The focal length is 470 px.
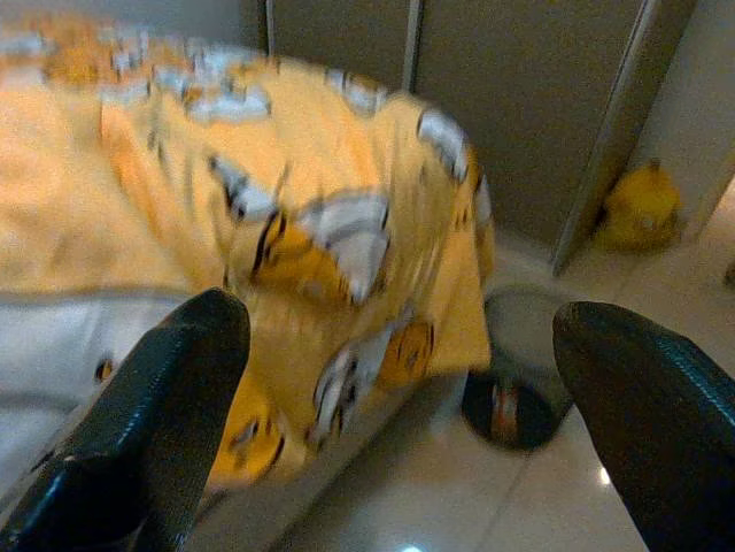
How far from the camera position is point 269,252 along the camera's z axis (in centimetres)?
41.2

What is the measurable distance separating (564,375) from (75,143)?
411mm

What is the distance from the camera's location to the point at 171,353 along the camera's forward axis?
0.07 metres

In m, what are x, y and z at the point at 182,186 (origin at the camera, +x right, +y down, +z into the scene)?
(-0.156, -0.072, 0.391)

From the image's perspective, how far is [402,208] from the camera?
0.57 meters

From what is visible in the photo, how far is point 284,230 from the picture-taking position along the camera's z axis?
1.360ft

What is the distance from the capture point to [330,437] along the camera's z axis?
21.26 inches

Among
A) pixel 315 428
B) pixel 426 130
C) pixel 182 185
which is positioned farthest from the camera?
pixel 426 130

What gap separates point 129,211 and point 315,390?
25.6 cm

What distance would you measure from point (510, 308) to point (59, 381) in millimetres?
768

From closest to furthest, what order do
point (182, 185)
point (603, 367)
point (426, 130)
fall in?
point (603, 367), point (182, 185), point (426, 130)

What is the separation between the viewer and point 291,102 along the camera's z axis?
0.64 metres

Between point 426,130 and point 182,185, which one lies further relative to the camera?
point 426,130

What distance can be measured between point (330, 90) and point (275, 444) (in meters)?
0.51

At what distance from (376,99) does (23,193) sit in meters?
0.49

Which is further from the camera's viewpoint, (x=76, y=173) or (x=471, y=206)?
(x=471, y=206)

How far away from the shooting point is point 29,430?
0.30 m

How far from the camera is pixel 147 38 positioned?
3.051 feet

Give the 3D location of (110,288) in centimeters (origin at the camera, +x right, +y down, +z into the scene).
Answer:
(-18.4, 1.1, 33.3)

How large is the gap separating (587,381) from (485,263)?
0.69 meters

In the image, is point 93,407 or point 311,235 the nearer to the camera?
point 93,407

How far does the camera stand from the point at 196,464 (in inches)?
2.96

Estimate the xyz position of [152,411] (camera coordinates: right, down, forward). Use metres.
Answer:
(-0.028, 0.018, 0.061)
